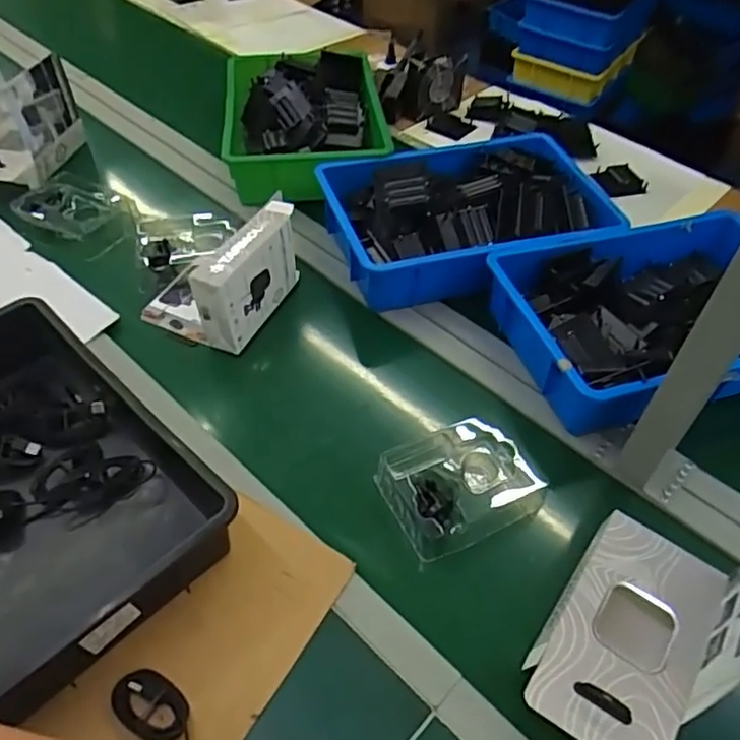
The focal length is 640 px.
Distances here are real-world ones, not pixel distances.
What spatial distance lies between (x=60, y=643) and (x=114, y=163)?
1.005 m

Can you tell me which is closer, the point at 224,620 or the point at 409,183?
the point at 224,620

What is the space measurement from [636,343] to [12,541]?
0.771 metres

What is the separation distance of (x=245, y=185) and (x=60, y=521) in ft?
1.992

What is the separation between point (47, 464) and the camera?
725 mm

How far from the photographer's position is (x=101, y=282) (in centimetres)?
93.3

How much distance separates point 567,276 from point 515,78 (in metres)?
1.324

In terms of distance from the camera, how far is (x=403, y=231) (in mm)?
929

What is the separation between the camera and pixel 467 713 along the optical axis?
58.2 centimetres

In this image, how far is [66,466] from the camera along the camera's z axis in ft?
2.286

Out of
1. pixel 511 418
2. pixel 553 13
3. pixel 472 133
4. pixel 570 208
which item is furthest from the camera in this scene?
pixel 553 13

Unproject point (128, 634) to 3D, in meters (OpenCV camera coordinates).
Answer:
(-0.224, 0.246, 0.591)

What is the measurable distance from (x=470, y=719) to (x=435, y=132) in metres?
1.061

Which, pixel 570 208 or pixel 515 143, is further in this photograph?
pixel 515 143

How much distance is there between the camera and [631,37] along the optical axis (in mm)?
1822

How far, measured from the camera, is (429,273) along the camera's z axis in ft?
2.874

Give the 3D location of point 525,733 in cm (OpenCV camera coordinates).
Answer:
(14.1, 33.0, 57.9)

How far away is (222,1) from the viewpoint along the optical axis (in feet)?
5.604

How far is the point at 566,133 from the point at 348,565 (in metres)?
0.985

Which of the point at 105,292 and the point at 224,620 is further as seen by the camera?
the point at 105,292

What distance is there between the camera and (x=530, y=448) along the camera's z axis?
2.800ft

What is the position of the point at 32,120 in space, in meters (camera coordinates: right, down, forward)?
(-0.560, -0.413, 1.055)

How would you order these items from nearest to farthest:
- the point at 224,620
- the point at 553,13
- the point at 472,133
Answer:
the point at 224,620 → the point at 472,133 → the point at 553,13
